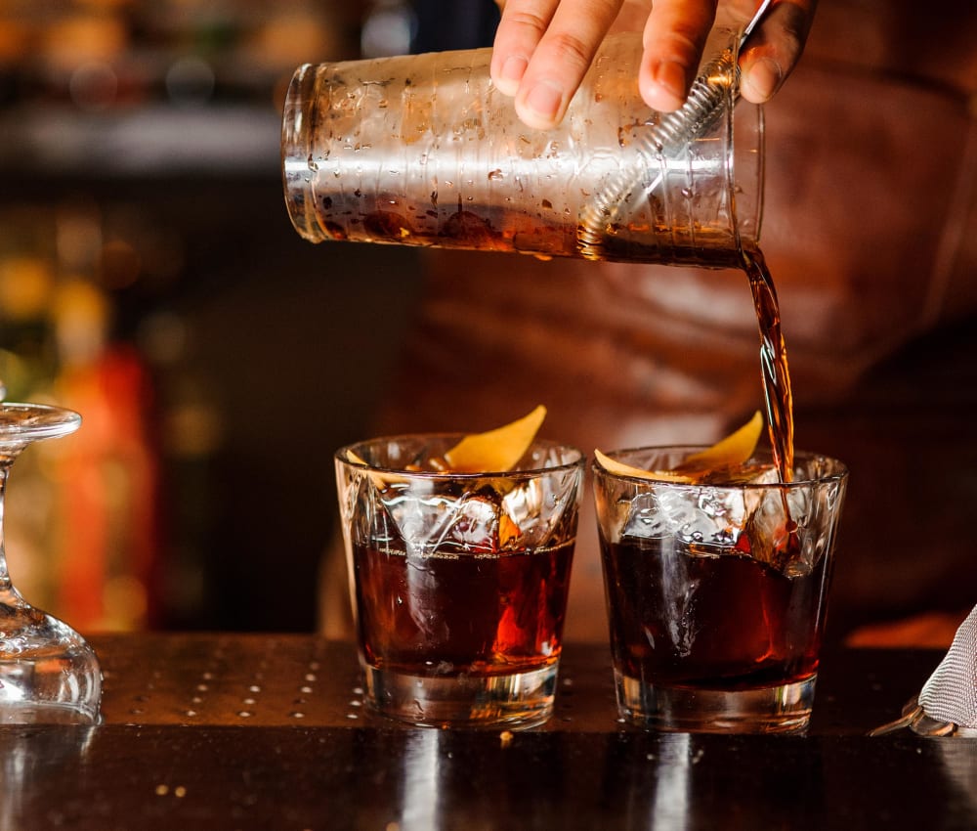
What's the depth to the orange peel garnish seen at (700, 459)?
684mm.
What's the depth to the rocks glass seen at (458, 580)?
635mm.
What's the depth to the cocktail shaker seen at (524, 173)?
666mm.
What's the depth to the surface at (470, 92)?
679mm.
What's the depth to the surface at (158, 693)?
678mm.
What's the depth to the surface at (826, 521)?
637mm.
